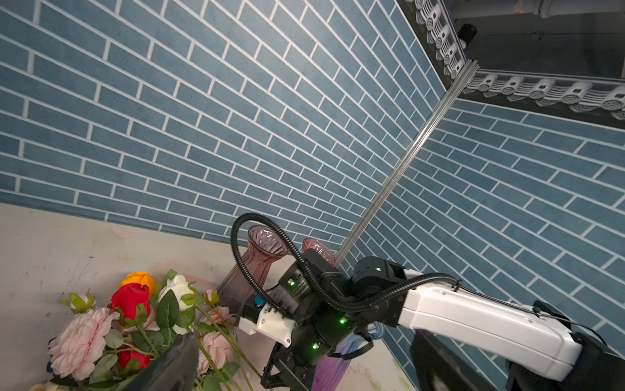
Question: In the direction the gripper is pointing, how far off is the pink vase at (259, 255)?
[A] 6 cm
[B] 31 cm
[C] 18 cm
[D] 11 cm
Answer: B

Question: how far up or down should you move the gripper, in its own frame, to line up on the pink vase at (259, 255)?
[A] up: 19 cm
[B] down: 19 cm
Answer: B

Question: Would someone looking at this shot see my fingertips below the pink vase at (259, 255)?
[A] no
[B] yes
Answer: B

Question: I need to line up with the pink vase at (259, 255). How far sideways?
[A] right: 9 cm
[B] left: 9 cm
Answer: B

